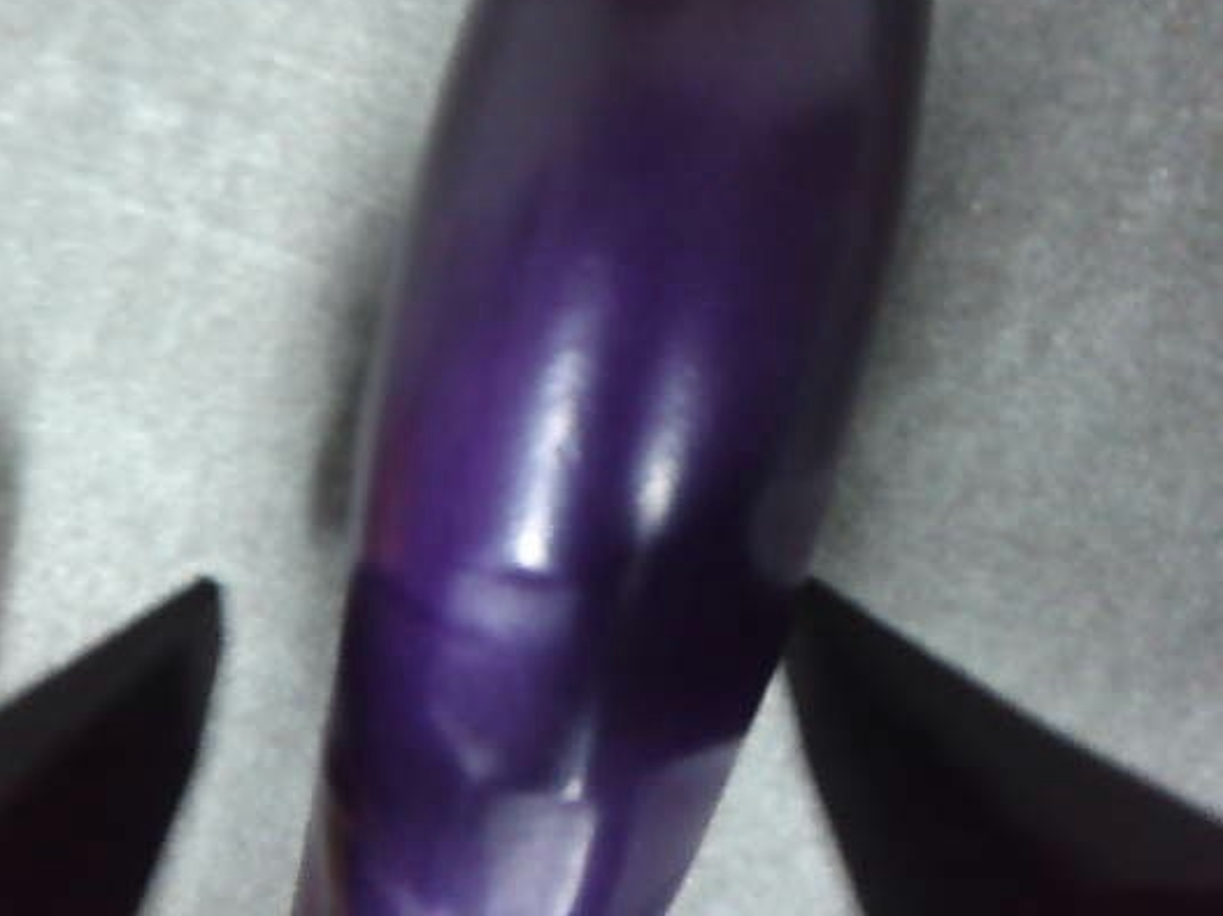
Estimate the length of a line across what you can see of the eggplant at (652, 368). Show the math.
Real span: about 4.0 cm
Opposite edges: (396, 315), (847, 409)
Span in pixels = sqrt((847 - 396)^2 + (409 - 315)^2) = 461 px
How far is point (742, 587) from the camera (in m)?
0.09
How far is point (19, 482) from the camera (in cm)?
14.3
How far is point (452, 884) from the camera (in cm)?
9.2
